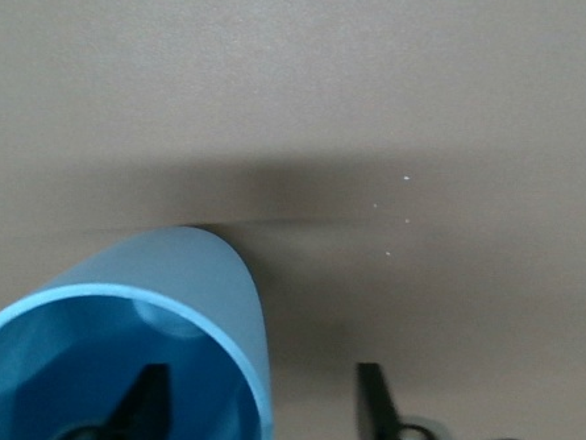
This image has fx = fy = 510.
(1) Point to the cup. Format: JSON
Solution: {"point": [99, 328]}
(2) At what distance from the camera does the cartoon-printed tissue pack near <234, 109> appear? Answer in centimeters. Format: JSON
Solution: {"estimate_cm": null}
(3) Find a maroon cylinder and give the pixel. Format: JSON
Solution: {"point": null}
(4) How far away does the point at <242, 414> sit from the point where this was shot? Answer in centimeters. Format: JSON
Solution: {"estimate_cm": 17.1}
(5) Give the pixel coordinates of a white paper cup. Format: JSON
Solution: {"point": null}
